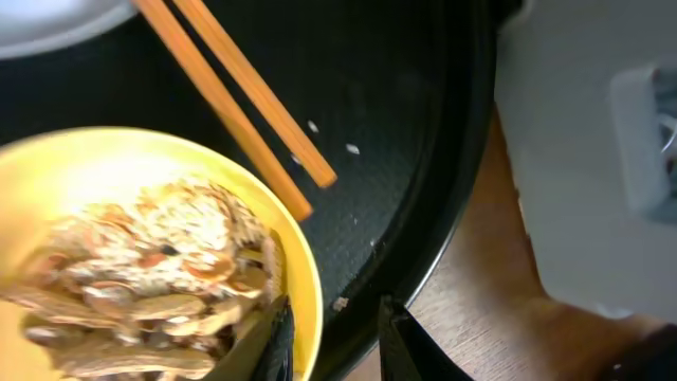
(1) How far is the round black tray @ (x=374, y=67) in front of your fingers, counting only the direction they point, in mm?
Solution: 108 millimetres
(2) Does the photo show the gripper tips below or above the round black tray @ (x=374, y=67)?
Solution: below
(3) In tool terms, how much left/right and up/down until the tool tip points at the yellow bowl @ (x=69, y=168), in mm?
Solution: 87 millimetres left, 30 millimetres up
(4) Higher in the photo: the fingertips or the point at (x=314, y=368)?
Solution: the fingertips
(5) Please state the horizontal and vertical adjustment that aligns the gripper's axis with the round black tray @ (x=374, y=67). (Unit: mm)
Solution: 18 millimetres right, 53 millimetres up
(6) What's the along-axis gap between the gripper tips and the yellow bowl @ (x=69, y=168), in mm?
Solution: 31 millimetres
